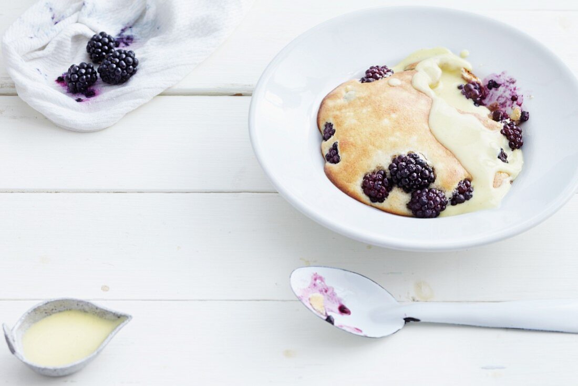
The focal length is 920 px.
From where this photo was taken, how far away is the blackberry at pixel (411, 172)?
=> Roughly 22.4 inches.
I'm trying to tell which is farther from the camera, point (84, 154) or the spoon bowl at pixel (351, 295).
=> That's point (84, 154).
Which has the larger depth value, point (130, 86) or point (151, 317)?
=> My answer is point (130, 86).
Depth reading at the golden baked pancake at pixel (416, 139)?
=> The golden baked pancake at pixel (416, 139) sits about 23.2 inches away.
distance point (480, 290) and the golden baked pancake at pixel (416, 139)
=> Around 4.1 inches.
what depth is point (480, 290) at
=> It's roughly 22.0 inches from the lens.
Point (84, 154) to the blackberry at pixel (411, 172), how far?
=> Somewhere around 9.0 inches.
